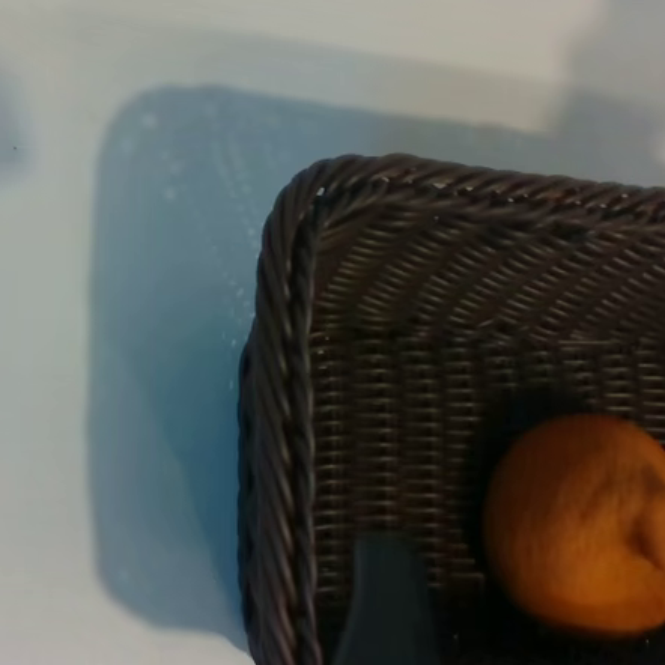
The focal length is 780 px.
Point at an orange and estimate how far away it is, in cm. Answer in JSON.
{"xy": [601, 537], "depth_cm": 27.8}
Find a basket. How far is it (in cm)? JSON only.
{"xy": [444, 306], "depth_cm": 30.0}
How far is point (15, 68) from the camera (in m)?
0.284
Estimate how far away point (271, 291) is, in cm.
21.7
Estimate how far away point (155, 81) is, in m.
0.303
